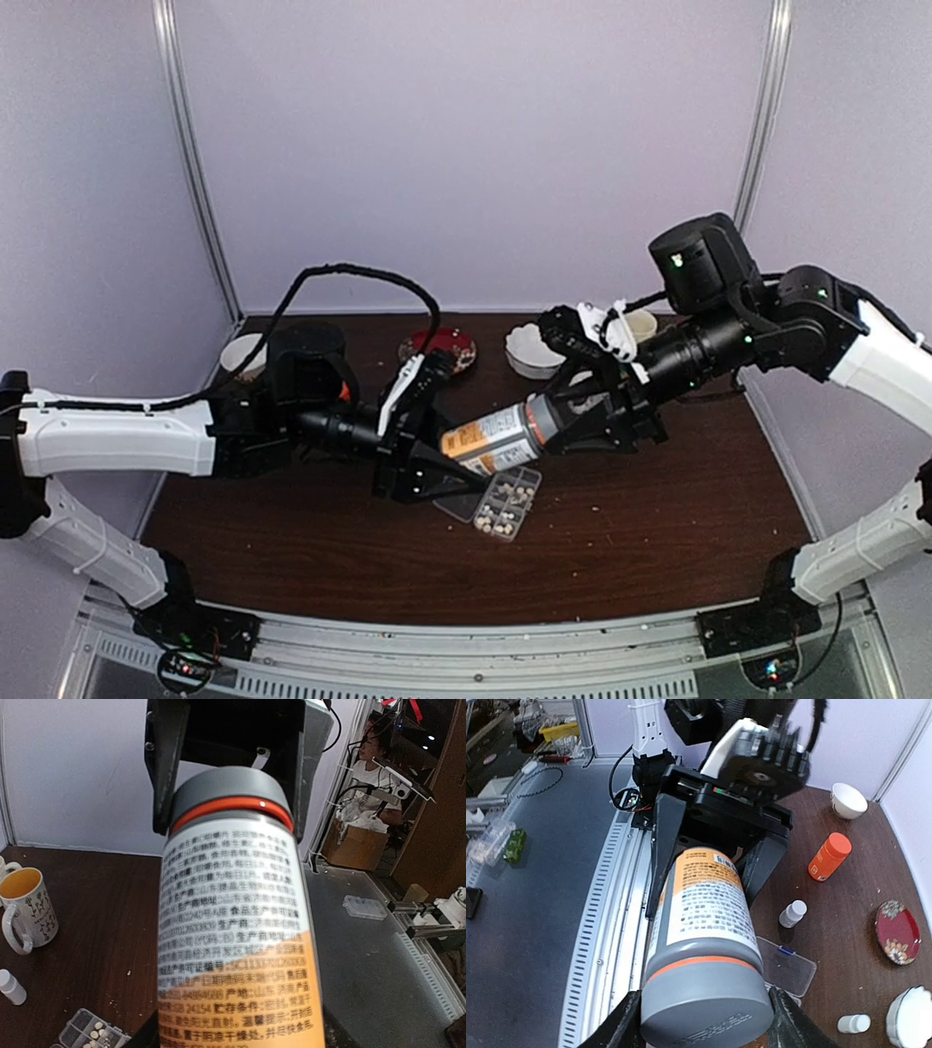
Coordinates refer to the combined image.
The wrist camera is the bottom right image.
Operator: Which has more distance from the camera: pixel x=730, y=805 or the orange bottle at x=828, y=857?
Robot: The orange bottle at x=828, y=857, by depth.
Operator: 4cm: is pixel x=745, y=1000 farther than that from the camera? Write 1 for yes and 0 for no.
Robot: 1
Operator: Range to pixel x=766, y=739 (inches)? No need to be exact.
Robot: That's 3in.
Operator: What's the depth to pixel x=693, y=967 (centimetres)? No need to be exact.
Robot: Roughly 8cm.
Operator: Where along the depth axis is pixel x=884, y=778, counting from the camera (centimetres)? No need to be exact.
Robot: Approximately 67cm.
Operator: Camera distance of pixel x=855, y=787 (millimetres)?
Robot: Close to 739mm.
